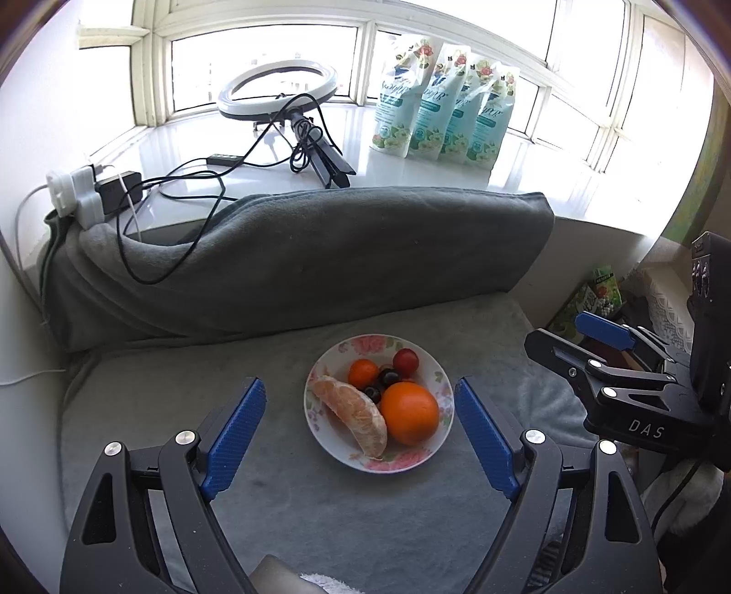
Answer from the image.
Q: Depth of point (490,234) from the viewer? Round it.
A: From the viewpoint of this photo, point (490,234) is 14 in away.
Q: Depth of point (498,360) from the viewer? Round it.
A: From the viewpoint of this photo, point (498,360) is 15 in away.
Q: Depth of point (312,507) from the viewer? Round it.
A: From the viewpoint of this photo, point (312,507) is 9 in away.
